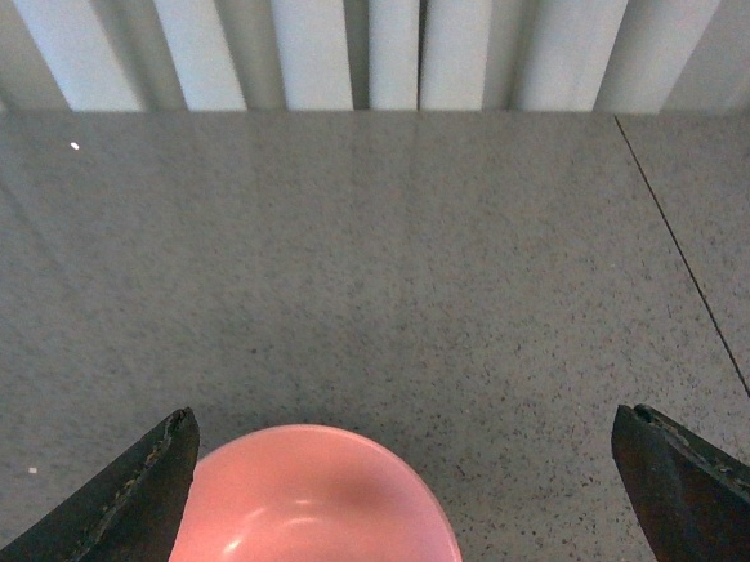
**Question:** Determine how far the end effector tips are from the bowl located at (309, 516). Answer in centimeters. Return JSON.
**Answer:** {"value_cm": 19.4}

